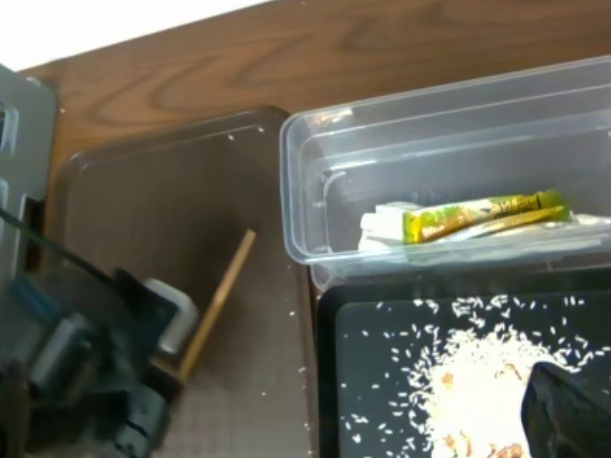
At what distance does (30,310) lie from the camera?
0.246 m

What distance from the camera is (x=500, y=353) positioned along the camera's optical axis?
42.4cm

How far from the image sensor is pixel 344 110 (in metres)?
0.430

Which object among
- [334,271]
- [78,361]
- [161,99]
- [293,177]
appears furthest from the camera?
[161,99]

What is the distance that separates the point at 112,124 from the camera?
60.5 cm

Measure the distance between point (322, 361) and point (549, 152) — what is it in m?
0.278

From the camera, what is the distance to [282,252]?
49.8cm

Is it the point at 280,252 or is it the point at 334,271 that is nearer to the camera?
the point at 334,271

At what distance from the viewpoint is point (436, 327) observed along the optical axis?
0.443 meters

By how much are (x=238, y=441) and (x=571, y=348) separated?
289mm

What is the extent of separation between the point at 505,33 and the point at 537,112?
0.122m

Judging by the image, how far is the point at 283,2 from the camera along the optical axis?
1.974 feet

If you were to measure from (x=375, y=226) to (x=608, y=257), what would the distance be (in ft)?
0.621

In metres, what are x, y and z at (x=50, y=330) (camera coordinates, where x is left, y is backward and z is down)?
(0.130, -0.247, 0.052)

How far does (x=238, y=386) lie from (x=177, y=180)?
235mm

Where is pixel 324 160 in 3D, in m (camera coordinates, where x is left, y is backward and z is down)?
(-0.017, -0.487, -0.067)

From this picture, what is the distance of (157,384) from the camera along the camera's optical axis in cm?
35.2

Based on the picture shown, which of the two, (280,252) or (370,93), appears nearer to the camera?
(280,252)

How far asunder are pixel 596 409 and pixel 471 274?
38.5 centimetres

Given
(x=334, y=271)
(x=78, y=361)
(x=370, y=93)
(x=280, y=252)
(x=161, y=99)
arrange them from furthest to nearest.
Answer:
(x=161, y=99) > (x=370, y=93) > (x=280, y=252) > (x=334, y=271) > (x=78, y=361)

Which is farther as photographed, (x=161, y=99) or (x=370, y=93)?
(x=161, y=99)

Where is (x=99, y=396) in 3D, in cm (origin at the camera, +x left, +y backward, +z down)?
(13.1, -31.1, 10.7)

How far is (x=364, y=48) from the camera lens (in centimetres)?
55.3
